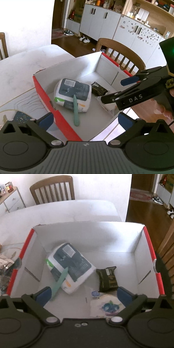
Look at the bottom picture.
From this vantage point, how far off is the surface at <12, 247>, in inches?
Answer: Roughly 14 in.
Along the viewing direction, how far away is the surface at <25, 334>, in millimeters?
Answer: 39 mm or so.
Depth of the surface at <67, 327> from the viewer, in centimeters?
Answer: Depth: 5 cm.
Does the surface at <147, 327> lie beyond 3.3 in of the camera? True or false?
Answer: false
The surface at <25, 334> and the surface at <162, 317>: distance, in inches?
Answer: I get 3 in.
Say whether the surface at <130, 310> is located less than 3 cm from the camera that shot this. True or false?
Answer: false
